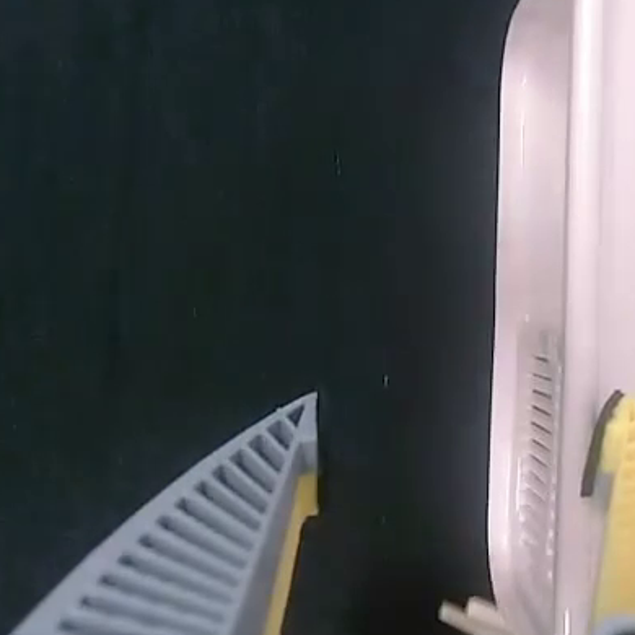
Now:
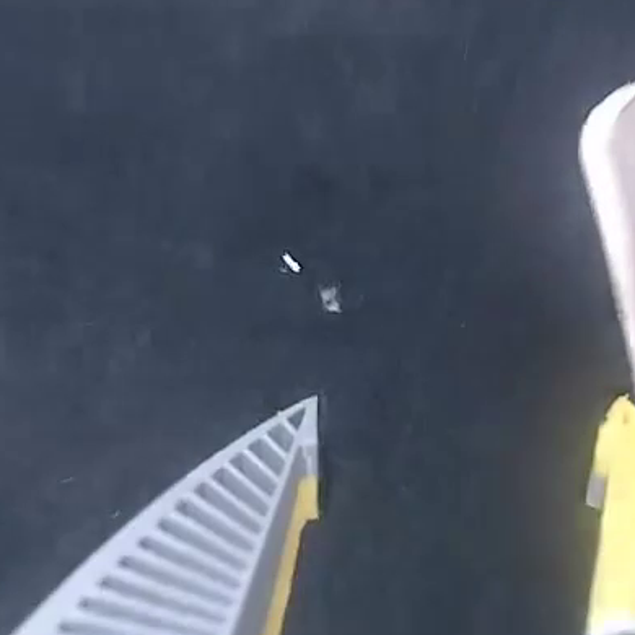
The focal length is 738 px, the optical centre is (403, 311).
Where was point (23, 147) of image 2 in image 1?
out of view
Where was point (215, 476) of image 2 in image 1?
on the gripper
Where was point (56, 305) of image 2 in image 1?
out of view
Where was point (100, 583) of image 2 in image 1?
on the gripper
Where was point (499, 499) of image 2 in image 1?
hidden
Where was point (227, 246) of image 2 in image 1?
out of view
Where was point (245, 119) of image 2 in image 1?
out of view
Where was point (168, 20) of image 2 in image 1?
out of view
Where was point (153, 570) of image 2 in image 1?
on the gripper
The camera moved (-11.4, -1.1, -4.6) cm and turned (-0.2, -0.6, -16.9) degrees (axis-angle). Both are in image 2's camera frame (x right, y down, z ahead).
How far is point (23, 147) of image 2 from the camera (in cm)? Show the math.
Same point in image 1: out of view, so can't triangulate
Estimated depth ≈ 22.8 cm
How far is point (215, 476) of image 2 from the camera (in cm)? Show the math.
Same point in image 1: it moves with the camera, so can't triangulate
Estimated depth ≈ 10.4 cm
